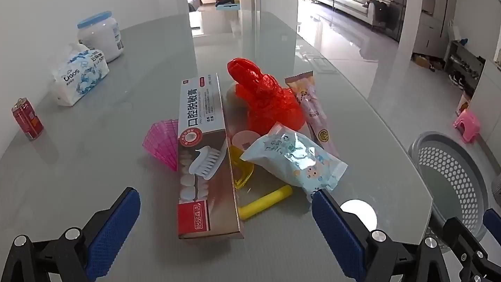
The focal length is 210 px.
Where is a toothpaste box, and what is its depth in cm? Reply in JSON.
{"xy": [207, 209], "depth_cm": 17.1}
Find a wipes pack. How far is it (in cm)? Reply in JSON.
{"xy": [85, 68], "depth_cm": 43.4}
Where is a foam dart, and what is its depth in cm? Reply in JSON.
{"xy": [267, 201], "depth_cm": 21.3}
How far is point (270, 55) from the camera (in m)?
0.52
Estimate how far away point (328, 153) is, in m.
0.23
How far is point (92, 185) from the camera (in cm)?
25.5
